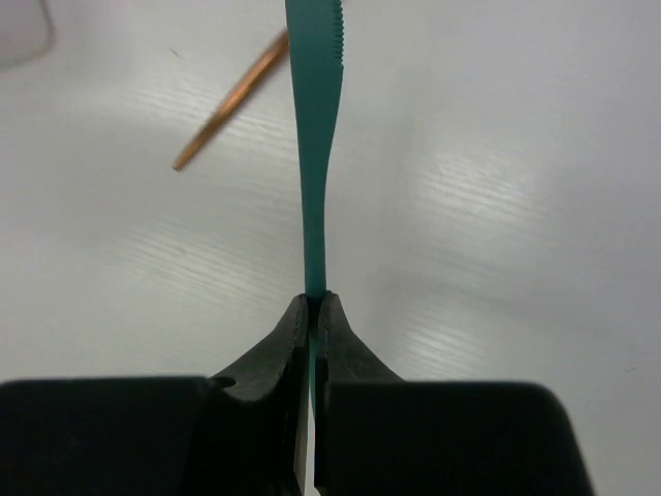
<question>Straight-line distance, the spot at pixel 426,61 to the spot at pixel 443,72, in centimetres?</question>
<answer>about 1.0 centimetres</answer>
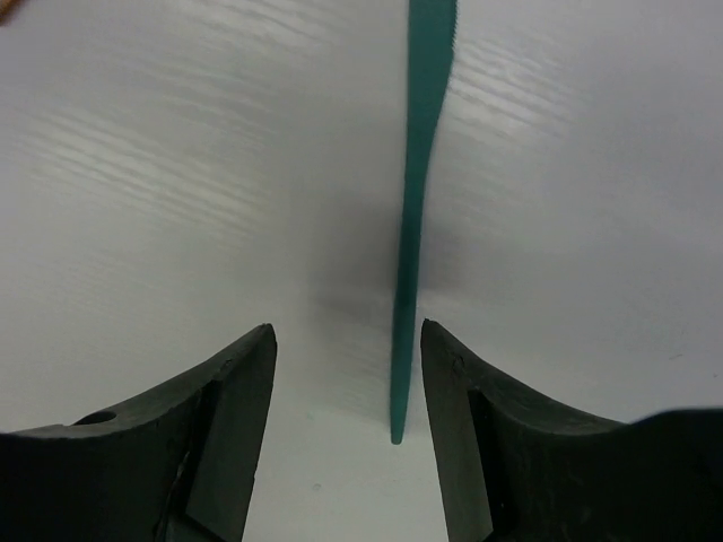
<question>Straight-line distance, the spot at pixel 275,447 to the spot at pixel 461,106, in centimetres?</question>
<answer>about 17.0 centimetres</answer>
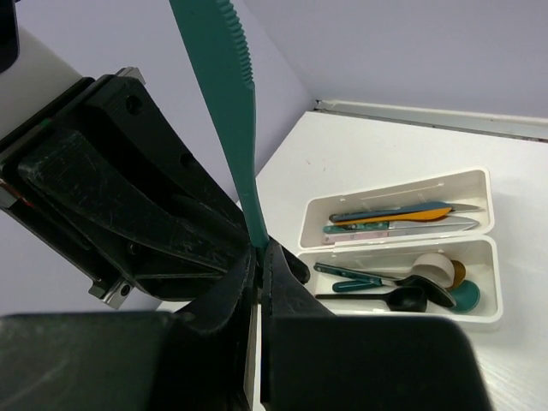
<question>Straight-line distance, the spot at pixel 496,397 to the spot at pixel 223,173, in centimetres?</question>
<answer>about 63.6 centimetres</answer>
